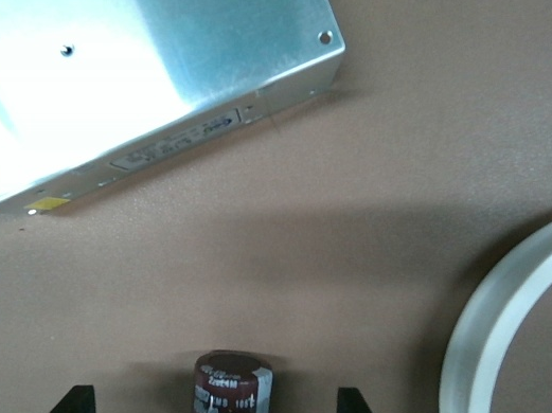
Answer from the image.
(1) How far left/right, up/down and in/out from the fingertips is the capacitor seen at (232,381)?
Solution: Travel 0.7 cm to the right, 1.9 cm up and 1.8 cm back.
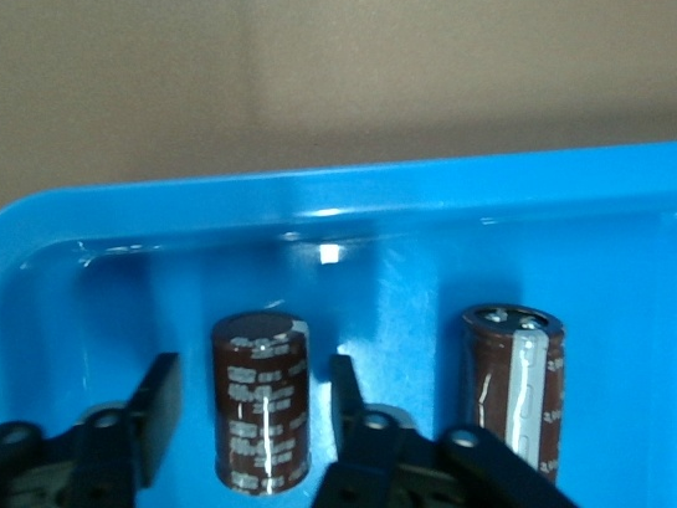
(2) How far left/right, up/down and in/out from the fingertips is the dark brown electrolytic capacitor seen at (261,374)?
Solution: Travel 0.4 cm to the right, 2.2 cm up and 3.1 cm back.
